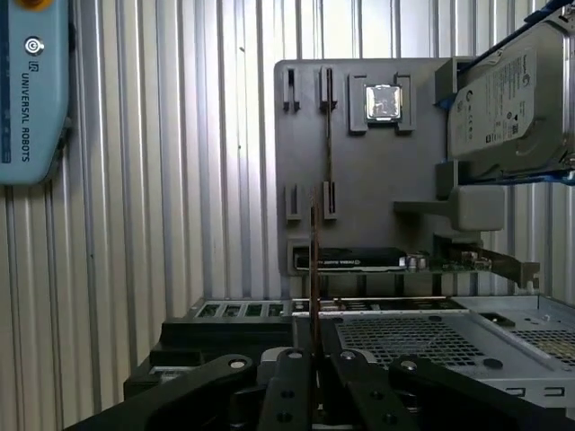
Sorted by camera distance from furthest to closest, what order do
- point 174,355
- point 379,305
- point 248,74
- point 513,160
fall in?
point 248,74 → point 379,305 → point 513,160 → point 174,355

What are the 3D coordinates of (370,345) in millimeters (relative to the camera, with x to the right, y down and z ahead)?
(57, 87, 244)

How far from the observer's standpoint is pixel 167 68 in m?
0.353

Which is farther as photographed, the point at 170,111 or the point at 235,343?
the point at 170,111

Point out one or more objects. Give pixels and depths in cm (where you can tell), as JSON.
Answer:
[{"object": "hard drive", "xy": [508, 99], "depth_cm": 25.9}, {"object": "ram", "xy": [314, 259]}, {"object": "processor chip", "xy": [383, 101], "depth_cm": 33.9}, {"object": "pale blue housing", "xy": [30, 89], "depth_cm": 31.5}]

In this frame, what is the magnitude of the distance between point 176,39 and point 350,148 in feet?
0.674

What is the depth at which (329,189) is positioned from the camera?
0.338 metres

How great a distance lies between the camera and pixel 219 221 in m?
0.360

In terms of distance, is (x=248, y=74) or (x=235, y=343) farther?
(x=248, y=74)

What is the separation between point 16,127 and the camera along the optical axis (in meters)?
0.317

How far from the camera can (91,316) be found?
1.191 feet

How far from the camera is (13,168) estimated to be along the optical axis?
31.8 cm

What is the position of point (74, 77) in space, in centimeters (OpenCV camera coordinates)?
(-21.4, -14.2, 35.1)

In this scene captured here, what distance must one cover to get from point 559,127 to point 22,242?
0.467 metres

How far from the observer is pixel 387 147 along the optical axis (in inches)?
13.88

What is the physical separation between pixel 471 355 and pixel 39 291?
398 millimetres

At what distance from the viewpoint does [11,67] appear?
0.315m

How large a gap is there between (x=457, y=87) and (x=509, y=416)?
31.9 centimetres
